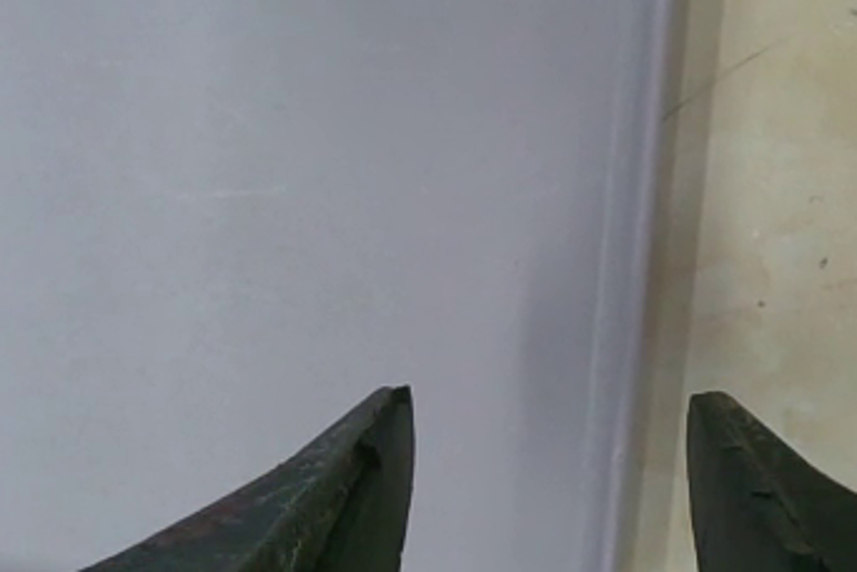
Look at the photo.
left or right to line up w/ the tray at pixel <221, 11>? Left.
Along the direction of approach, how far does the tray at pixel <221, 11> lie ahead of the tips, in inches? 3.8 inches.
